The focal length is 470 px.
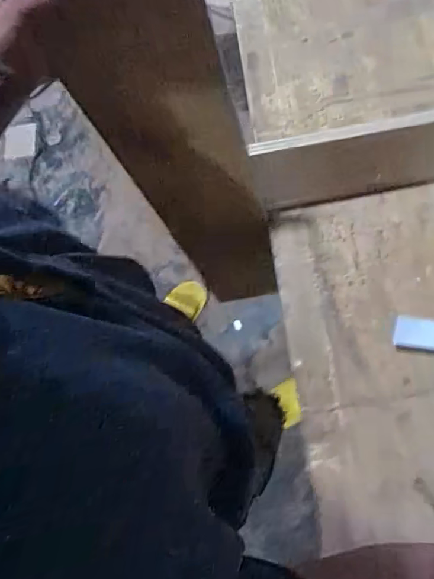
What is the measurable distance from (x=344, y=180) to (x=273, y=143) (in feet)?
0.450

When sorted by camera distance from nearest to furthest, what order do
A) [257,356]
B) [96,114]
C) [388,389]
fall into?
[96,114] < [388,389] < [257,356]

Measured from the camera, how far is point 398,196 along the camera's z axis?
0.652 m

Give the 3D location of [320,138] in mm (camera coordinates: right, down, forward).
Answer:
(124, -183, 538)

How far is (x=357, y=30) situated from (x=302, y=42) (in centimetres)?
9.8

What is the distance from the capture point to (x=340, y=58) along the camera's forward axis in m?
0.713

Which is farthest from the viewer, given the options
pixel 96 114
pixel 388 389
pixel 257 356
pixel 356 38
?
pixel 257 356

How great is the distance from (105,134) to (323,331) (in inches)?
14.65

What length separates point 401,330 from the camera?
0.598 meters

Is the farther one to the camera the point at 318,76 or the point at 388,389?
the point at 318,76

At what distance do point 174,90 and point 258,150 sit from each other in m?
0.159

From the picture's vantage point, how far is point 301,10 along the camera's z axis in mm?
740

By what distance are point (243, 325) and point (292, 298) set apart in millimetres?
828

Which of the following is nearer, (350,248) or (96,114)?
(96,114)

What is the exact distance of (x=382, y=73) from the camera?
695 millimetres

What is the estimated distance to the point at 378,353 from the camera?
64.0 centimetres

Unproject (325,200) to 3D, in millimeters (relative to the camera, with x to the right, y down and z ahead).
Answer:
(161, -131, 672)

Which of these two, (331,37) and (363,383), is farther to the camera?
(331,37)

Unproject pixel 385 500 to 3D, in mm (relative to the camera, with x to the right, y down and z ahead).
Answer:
(209, 250, 611)

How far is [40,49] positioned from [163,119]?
124 millimetres

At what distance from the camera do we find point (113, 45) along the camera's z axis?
36.8cm

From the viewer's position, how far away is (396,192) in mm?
653

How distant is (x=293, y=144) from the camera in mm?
543
